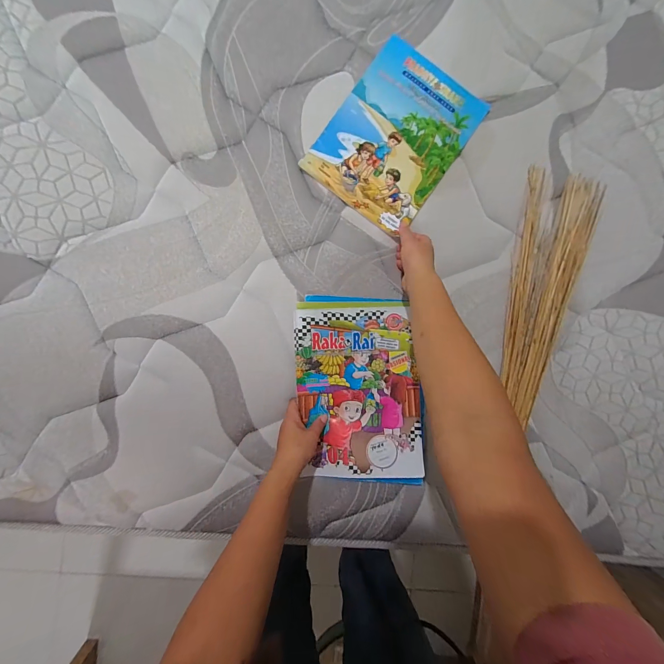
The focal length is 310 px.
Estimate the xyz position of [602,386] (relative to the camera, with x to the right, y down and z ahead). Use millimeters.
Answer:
(469, 95, 541)

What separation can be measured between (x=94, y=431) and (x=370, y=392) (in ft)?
1.422

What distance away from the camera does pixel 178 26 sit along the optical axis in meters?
0.495

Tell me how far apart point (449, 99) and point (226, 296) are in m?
0.497

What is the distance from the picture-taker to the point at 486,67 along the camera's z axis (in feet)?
1.759

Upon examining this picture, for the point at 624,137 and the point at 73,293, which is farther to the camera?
the point at 624,137

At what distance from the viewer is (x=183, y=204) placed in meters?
0.497

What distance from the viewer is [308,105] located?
1.679ft

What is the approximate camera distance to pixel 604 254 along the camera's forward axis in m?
0.548

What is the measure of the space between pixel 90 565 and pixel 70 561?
0.207ft

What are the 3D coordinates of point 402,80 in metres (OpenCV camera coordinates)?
(0.118, -0.420, 0.520)

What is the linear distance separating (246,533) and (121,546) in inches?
44.49

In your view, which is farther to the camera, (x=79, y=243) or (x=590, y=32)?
(x=590, y=32)

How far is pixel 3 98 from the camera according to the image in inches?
18.67

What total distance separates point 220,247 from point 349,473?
1.372 feet

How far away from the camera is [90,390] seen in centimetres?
48.2

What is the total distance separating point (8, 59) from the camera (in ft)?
1.556

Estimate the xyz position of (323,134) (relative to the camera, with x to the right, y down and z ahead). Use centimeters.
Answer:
(-1.4, -32.4, 51.2)

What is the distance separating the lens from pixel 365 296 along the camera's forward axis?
0.521 meters

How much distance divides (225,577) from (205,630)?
0.041 meters
